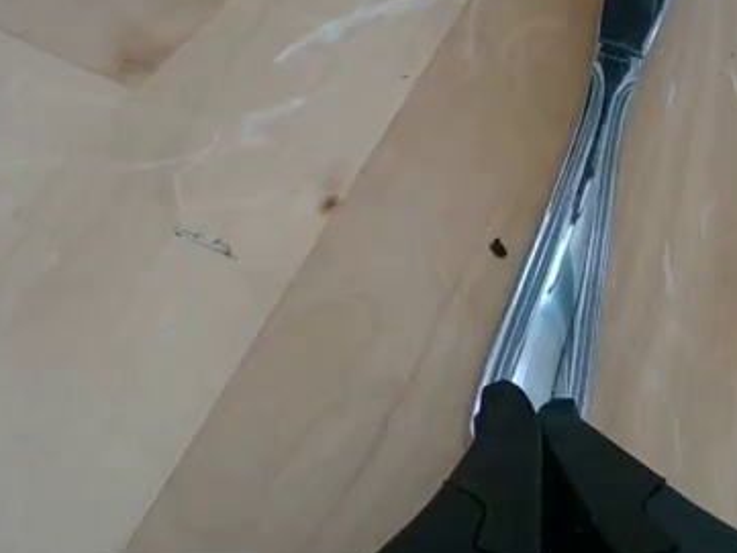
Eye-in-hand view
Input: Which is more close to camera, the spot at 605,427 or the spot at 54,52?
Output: The spot at 605,427.
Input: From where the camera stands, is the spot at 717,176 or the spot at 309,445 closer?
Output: The spot at 309,445.
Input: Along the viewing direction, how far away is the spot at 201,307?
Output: 99 mm.
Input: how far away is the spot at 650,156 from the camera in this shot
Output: 119 mm.
